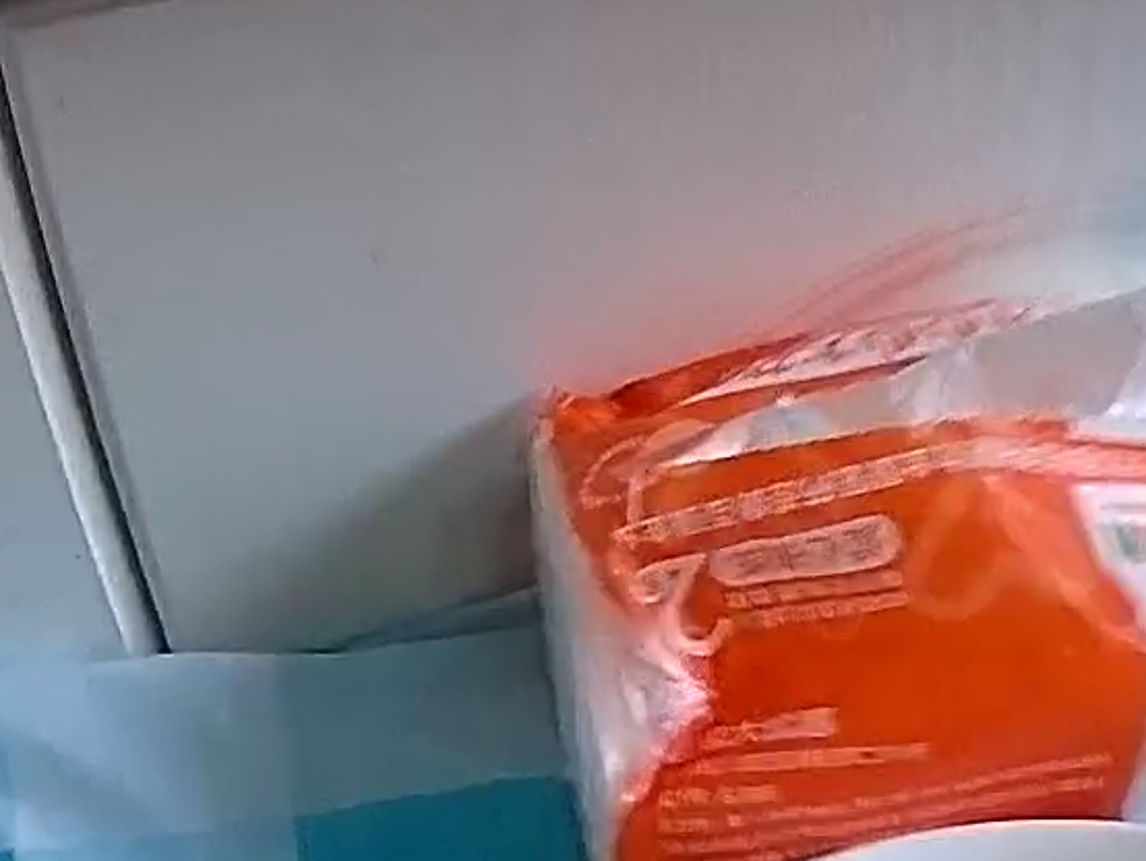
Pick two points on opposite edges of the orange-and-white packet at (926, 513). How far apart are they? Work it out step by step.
True size ≈ 7.4 cm
Endpoints: (894, 321), (978, 819)
Size in pixels = √((978 − 894)² + (819 − 321)²) = 505 px
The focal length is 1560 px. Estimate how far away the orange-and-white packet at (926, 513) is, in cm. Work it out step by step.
Depth = focal length × true size ÷ size in pixels = 1560 × 7.4 ÷ 505 = 22.9 cm
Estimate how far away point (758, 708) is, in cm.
21.0
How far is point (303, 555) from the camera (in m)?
0.281
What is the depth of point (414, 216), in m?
0.244
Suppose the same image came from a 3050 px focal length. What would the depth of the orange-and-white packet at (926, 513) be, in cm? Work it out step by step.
Depth = focal length × true size ÷ size in pixels = 3050 × 7.4 ÷ 505 = 44.7 cm
